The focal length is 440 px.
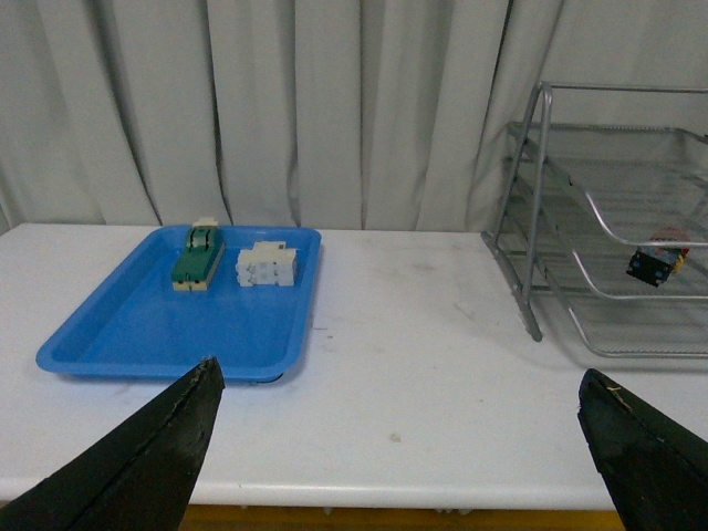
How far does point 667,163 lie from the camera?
653mm

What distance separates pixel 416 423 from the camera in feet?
1.351

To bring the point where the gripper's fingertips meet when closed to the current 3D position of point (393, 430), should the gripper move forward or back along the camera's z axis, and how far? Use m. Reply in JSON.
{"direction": "forward", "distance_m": 0.302}

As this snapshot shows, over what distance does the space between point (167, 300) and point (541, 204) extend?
0.477 m

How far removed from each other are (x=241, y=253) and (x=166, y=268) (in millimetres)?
123

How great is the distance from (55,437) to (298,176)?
0.458 metres

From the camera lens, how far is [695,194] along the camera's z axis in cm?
62.2

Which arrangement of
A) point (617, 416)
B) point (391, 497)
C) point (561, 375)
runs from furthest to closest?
point (561, 375) > point (391, 497) > point (617, 416)

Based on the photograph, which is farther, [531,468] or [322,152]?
[322,152]

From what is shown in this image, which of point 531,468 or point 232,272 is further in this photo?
point 232,272

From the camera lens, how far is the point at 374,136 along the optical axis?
25.40 inches

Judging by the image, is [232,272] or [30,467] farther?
[232,272]

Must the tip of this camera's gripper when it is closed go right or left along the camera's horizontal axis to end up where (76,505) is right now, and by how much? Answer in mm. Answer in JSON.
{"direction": "left", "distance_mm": 47}

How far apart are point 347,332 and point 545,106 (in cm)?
33.4

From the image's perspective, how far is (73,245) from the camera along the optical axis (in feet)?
2.278

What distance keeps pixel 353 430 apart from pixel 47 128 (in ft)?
2.093

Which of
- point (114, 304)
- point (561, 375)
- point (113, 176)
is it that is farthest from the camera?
point (113, 176)

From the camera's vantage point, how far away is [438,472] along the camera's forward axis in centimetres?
36.8

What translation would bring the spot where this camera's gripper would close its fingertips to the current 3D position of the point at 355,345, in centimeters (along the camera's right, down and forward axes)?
(-0.7, 6.2, 40.1)

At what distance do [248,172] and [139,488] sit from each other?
0.651m

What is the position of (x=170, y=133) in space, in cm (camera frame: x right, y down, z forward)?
(-27.0, -20.5, 64.9)

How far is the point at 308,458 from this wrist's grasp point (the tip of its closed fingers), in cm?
31.2

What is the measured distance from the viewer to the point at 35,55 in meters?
0.602

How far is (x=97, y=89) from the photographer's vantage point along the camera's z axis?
61.4 centimetres

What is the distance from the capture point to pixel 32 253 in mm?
669

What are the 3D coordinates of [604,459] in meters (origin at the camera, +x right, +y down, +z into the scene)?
(0.052, 0.038, 0.090)

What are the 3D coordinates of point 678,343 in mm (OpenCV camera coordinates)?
(384, 84, 516)
